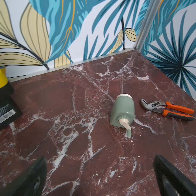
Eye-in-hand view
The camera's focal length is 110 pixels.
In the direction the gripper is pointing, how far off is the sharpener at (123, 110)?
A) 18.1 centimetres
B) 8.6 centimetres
A)
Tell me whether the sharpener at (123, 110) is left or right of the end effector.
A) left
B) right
B)
